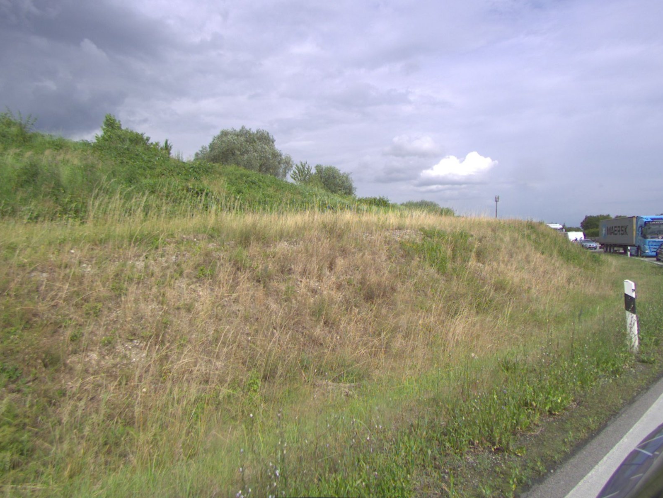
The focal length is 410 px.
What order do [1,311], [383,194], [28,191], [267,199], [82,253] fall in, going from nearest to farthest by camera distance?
1. [1,311]
2. [82,253]
3. [28,191]
4. [267,199]
5. [383,194]

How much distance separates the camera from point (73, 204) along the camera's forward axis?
11.2 metres

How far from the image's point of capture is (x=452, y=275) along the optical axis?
1073 cm

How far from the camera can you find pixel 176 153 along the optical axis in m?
25.2

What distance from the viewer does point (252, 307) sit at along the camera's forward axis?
253 inches

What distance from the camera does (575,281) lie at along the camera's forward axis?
15917mm

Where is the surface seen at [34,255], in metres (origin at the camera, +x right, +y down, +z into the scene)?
(-4.08, 0.08, 5.52)

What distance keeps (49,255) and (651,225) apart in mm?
48412

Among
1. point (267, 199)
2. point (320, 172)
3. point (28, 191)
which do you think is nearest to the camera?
point (28, 191)

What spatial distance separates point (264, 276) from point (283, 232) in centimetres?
214

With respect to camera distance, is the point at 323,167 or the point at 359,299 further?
the point at 323,167

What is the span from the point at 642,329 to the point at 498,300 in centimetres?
326

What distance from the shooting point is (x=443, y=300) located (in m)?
9.23

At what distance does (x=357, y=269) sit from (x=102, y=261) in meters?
4.81

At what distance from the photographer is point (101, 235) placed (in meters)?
6.89

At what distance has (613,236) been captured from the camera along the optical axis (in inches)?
1991

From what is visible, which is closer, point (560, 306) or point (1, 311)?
point (1, 311)

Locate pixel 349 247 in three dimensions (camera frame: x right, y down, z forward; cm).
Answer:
(42, -4, 957)

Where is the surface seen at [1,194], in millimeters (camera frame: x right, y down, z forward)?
(-8718, -1392, 10557)

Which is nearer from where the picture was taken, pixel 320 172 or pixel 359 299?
pixel 359 299

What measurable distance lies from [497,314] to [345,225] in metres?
4.06

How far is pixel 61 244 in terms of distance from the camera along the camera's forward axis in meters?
6.25

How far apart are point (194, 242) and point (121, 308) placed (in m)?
2.58
